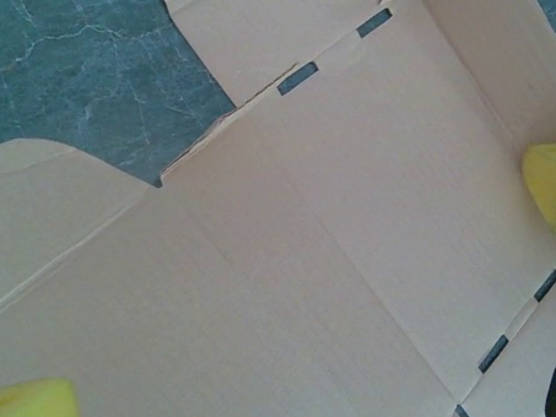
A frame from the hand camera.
> Checking: how far is the main panel at (285, 282) from my camera right now?
[A] 12.0 cm
[B] 17.7 cm
B
> How far does the spot at (39, 32) lie from the point of view of this shot?
[A] 34.0 cm
[B] 15.7 cm
B
> Please tell me the depth of the spot at (300, 150) as seen from the camera.
[A] 32.9 cm
[B] 18.4 cm
B
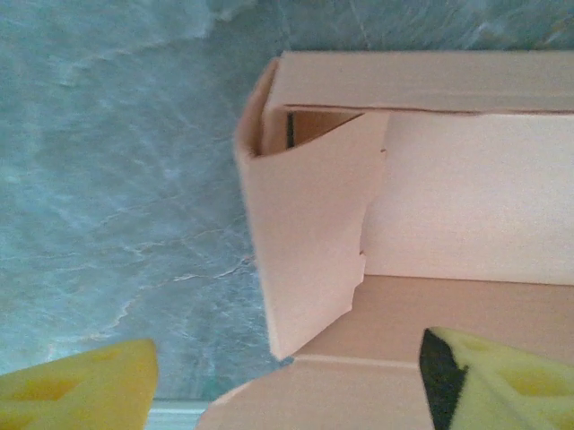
> Checking: how far is the spot at (213, 55) from my camera right now?
[A] 16.0 cm
[B] 6.3 cm
[C] 10.0 cm
[D] 25.6 cm
C
> How far does the paper box at (466, 197) lie from the point of view of this shot?
[A] 24.0 cm
[B] 12.7 cm
B
> Please tell me the depth of the spot at (152, 172) as seen from the camera.
[A] 13.4 cm
[B] 6.3 cm
A
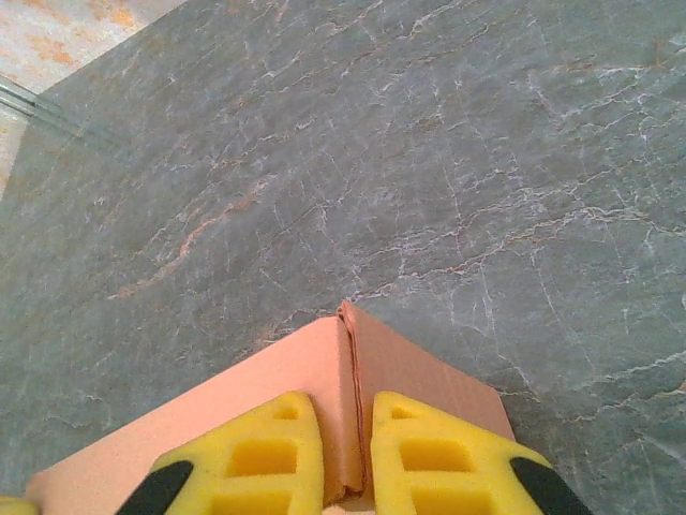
> Checking: how far is the box at (407, 376) from my camera right now?
[A] 6.2 cm
[B] 10.6 cm
B
> How far does the spot at (274, 329) lie from the point of view of this shot?
[A] 50.1 cm
[B] 104.0 cm
[C] 215.7 cm
[D] 24.1 cm
D
> Please tell me the depth of the spot at (4, 194) as seen from the camera.
[A] 58.4 cm
[B] 233.1 cm
[C] 116.6 cm
A
